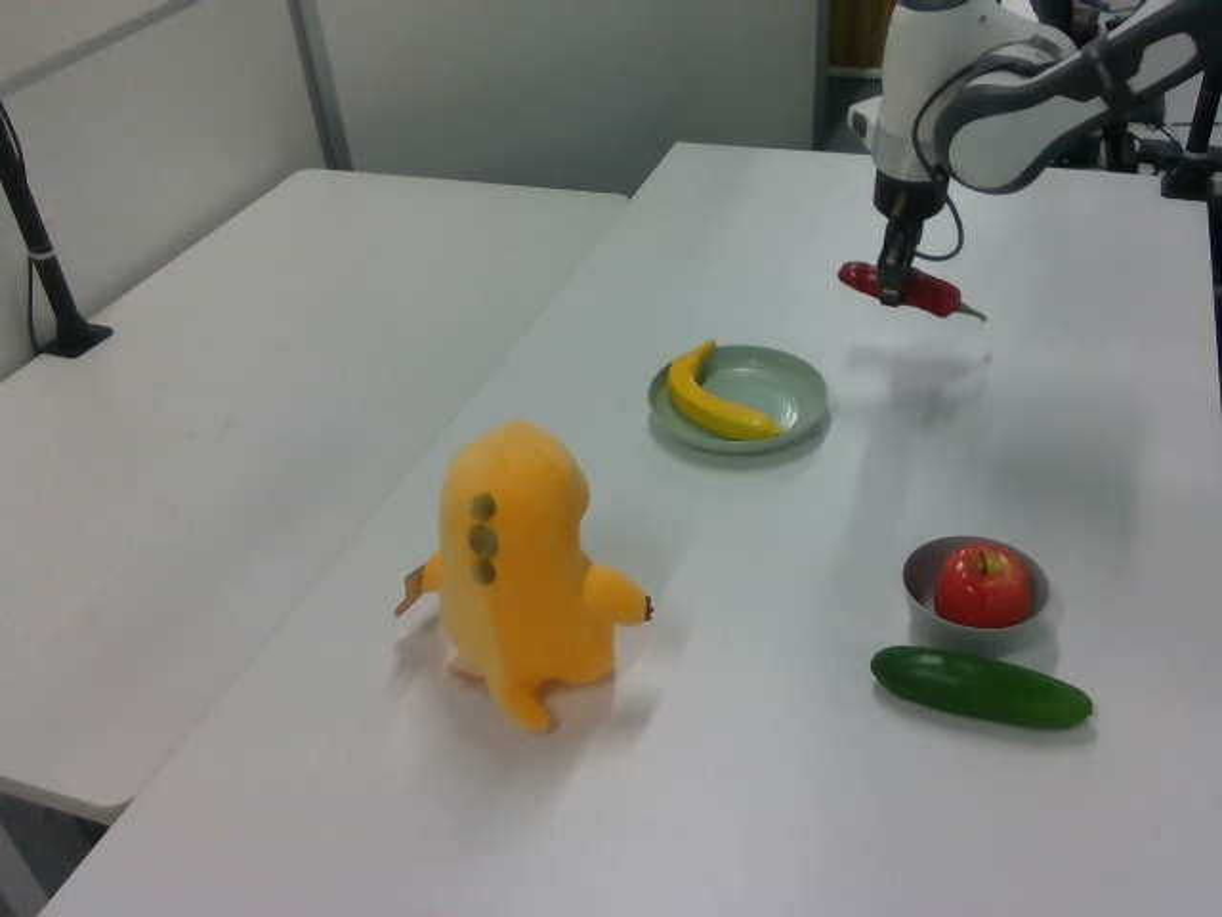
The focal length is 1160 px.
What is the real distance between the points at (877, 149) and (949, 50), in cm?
13.4
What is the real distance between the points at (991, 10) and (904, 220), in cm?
22.7
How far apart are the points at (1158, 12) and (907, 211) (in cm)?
32.9
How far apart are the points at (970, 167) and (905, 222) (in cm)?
18.8
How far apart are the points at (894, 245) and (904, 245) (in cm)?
1.1
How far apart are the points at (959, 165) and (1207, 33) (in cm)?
21.2
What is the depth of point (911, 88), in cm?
108.5
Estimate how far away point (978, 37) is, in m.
1.048
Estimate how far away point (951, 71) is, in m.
1.068
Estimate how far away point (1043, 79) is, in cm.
96.6
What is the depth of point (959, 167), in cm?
102.5
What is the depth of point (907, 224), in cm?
120.6
